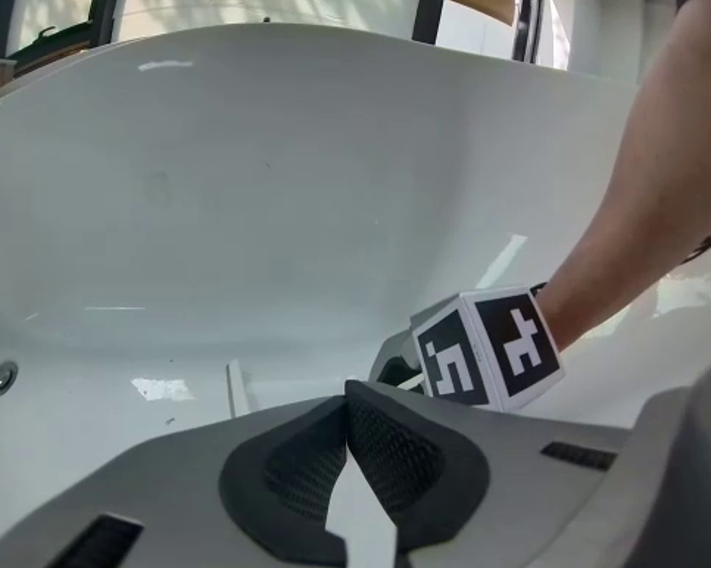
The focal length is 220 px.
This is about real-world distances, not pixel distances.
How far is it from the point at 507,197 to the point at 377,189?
0.294 m

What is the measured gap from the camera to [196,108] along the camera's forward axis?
0.682 ft

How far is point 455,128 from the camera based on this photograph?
0.329 metres

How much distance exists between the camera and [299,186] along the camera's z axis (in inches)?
12.37

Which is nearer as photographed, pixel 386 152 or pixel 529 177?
pixel 386 152

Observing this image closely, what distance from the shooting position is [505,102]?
0.960 ft

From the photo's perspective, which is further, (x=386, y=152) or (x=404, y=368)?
(x=386, y=152)

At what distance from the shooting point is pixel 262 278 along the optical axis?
0.360 metres

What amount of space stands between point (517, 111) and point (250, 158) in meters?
0.475

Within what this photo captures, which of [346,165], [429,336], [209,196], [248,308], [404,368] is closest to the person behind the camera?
[429,336]

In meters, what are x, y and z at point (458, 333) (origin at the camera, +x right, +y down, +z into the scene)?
(0.060, 0.029, 0.122)

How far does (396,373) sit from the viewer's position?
9.22 inches

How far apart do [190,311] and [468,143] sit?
594 millimetres

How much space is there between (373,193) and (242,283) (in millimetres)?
271

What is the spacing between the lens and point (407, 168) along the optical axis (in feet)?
1.157

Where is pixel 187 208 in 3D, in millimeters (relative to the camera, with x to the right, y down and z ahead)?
(-247, -112, 268)

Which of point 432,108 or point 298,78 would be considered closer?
point 298,78

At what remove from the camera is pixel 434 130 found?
12.90 inches

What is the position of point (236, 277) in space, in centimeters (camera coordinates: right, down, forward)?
(-19.9, -1.1, 34.2)

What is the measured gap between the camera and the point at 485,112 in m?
0.309

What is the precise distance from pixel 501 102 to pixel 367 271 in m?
0.413

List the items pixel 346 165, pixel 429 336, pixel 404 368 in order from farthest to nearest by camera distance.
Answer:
pixel 346 165 > pixel 404 368 > pixel 429 336

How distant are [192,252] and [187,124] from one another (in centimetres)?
19.1
